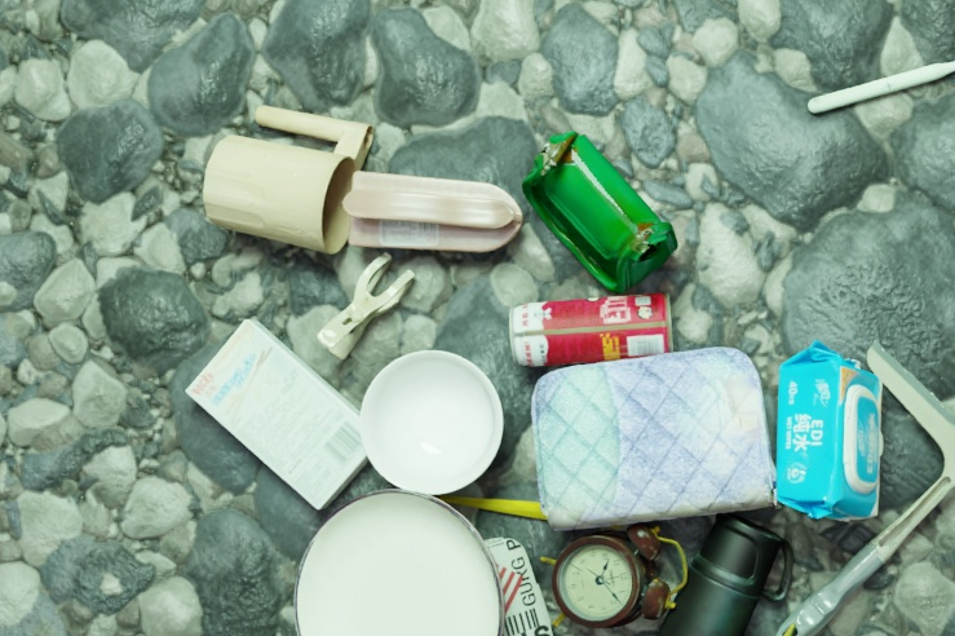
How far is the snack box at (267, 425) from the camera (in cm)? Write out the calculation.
Opposite edges: (216, 352), (355, 475)
True span across the view ~ 16.0 cm
Span in the image = sqrt((355 - 216)**2 + (475 - 352)**2) = 186 px
Focal length ~ 1190 px
Distance = focal length * true span / span in the image = 1190 * 16.0 / 186 = 102.4 cm
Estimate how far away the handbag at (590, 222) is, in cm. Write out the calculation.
Opposite edges: (543, 146), (659, 267)
True span across the view ~ 13.7 cm
Span in the image = sqrt((659 - 543)**2 + (267 - 146)**2) = 168 px
Distance = focal length * true span / span in the image = 1190 * 13.7 / 168 = 97.0 cm
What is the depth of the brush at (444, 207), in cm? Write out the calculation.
Opposite edges: (343, 206), (523, 219)
True span across the view ~ 15.1 cm
Span in the image = sqrt((523 - 343)**2 + (219 - 206)**2) = 180 px
Distance = focal length * true span / span in the image = 1190 * 15.1 / 180 = 99.8 cm
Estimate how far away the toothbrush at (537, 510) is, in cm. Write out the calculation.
Opposite edges: (443, 498), (622, 523)
True span across the view ~ 15.5 cm
Span in the image = sqrt((622 - 443)**2 + (523 - 498)**2) = 181 px
Distance = focal length * true span / span in the image = 1190 * 15.5 / 181 = 101.9 cm
